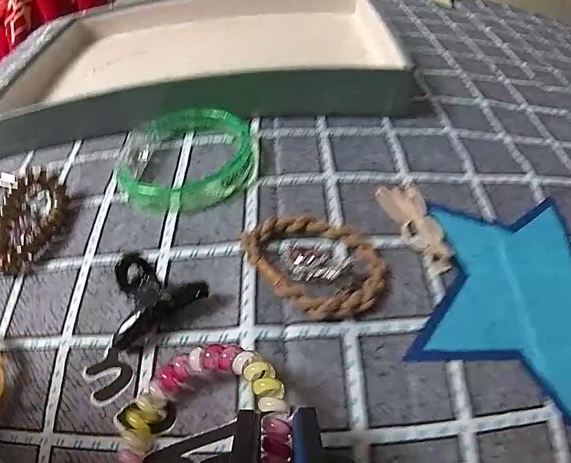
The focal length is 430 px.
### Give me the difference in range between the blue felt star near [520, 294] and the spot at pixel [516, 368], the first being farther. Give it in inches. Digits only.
0.9

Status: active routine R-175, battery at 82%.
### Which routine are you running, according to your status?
Routine R-175.

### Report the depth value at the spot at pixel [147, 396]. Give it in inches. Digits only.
5.3

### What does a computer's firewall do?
It monitors network traffic and blocks connections that aren't allowed.

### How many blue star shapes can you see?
I can see one blue star shape.

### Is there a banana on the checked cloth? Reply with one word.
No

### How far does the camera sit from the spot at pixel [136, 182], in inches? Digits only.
8.0

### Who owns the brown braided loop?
Can't tell from a photo.

